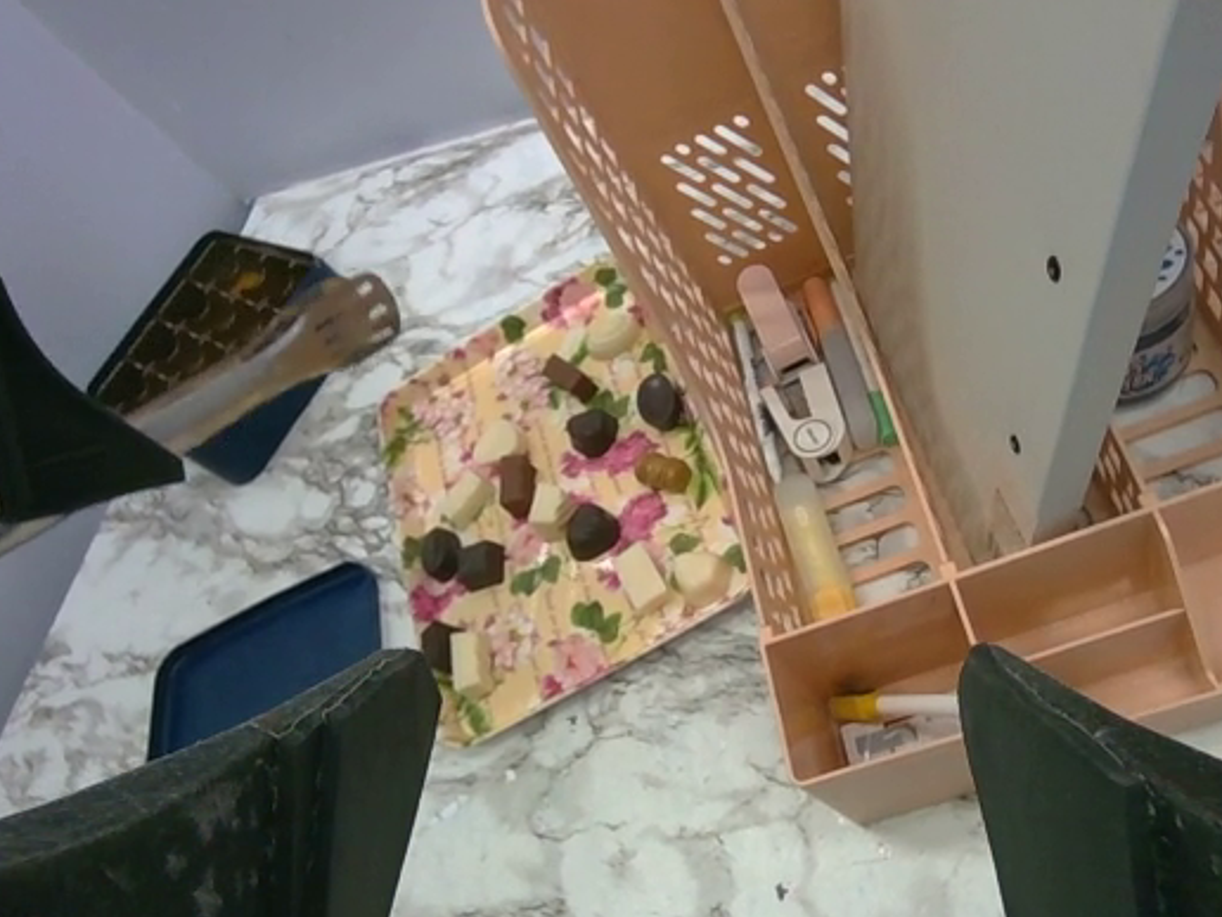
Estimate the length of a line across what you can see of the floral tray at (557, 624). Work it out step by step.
Real size: about 19.9 cm
Edges: (404, 575), (676, 429)
Size in pixels = sqrt((676 - 404)^2 + (575 - 429)^2) = 309 px
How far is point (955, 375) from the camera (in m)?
0.405
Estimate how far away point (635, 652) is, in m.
0.503
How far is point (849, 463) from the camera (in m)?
0.507
